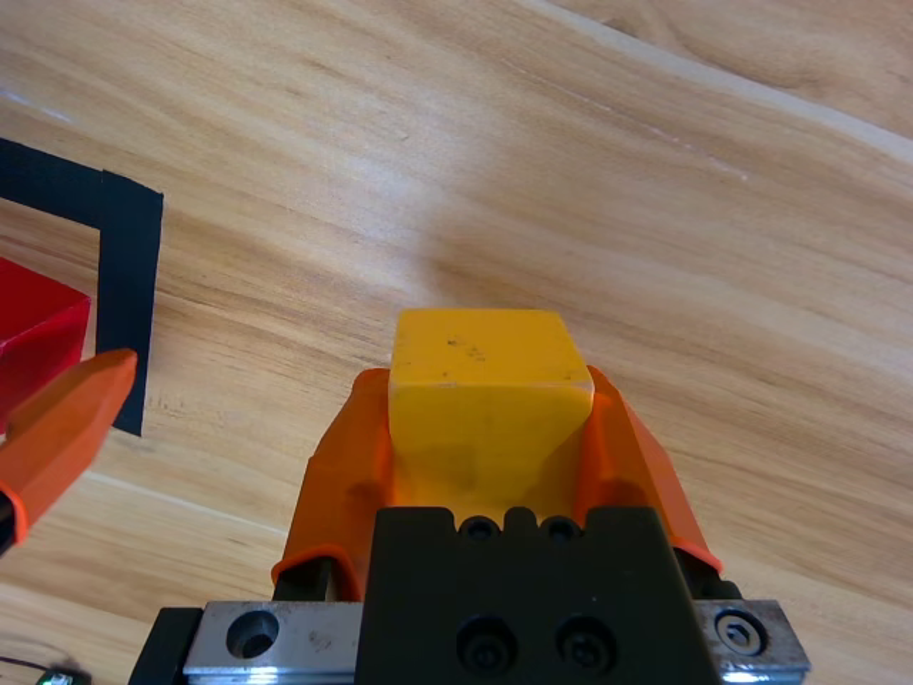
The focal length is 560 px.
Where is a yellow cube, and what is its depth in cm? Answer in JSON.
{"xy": [485, 377], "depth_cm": 11.6}
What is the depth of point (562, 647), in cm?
6.7
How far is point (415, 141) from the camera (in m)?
0.165
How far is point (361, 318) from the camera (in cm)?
19.3
